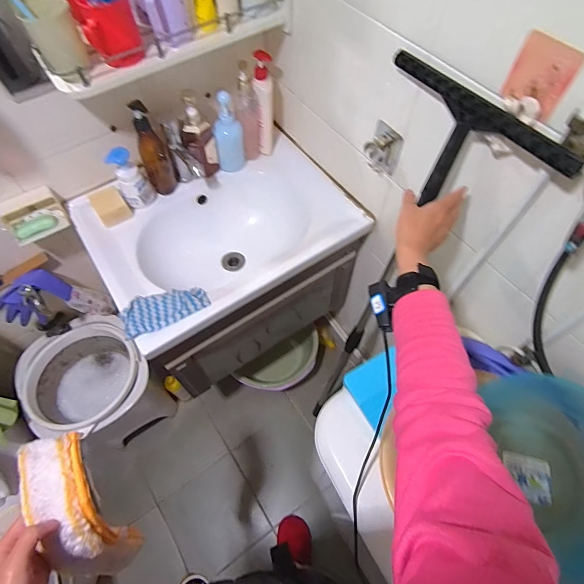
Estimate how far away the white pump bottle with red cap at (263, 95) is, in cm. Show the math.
Opposite edges: (262, 49), (264, 155)
Real size ≈ 27.3 cm
Size in pixels = √((264 − 262)² + (155 − 49)²) = 106 px
Focal length ≈ 370 px
Depth = focal length × real size / size in pixels = 370 × 27.3 / 106 = 95.3 cm
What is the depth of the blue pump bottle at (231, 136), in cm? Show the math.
Opposite edges: (221, 90), (234, 172)
Real size ≈ 21.6 cm
Size in pixels = √((234 − 221)² + (172 − 90)²) = 83 px
Depth = focal length × real size / size in pixels = 370 × 21.6 / 83 = 96.3 cm
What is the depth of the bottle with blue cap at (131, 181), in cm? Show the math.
Opposite edges: (111, 149), (146, 206)
Real size ≈ 16.4 cm
Size in pixels = √((146 − 111)² + (206 − 149)²) = 67 px
Depth = focal length × real size / size in pixels = 370 × 16.4 / 67 = 90.6 cm
